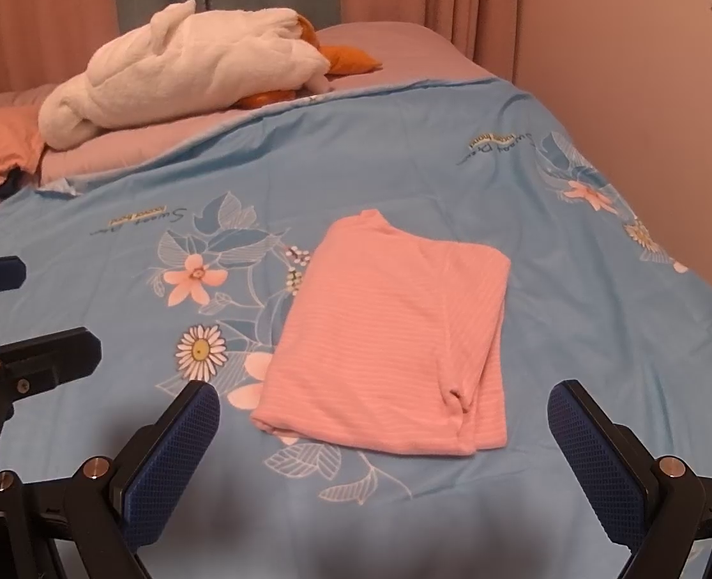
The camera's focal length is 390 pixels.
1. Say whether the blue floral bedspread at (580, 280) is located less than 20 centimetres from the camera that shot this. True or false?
false
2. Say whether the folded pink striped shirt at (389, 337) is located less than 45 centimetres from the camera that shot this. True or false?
true
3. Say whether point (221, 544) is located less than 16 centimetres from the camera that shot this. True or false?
false
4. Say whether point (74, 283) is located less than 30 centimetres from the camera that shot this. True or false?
false
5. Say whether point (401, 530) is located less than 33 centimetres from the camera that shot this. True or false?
true
